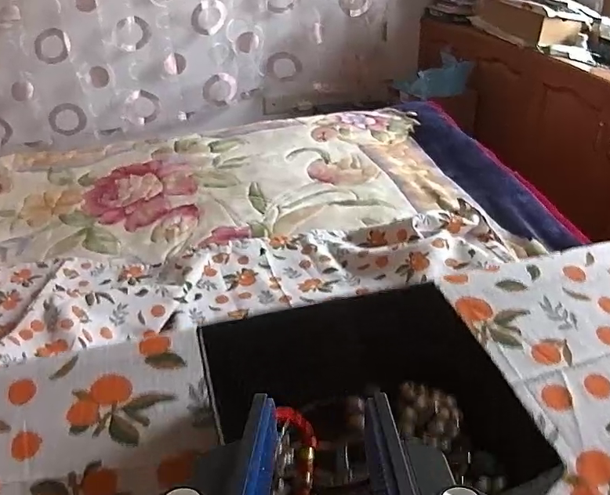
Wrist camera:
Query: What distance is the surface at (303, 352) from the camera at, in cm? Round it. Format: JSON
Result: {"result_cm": 24}
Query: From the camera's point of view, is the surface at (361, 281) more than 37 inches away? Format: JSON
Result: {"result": false}
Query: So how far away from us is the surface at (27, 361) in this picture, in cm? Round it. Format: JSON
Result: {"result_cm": 28}
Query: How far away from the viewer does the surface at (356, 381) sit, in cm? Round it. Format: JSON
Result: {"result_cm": 26}
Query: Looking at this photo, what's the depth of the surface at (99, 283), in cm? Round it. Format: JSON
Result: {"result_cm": 76}
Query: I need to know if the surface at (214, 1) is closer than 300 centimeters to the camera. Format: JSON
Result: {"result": true}
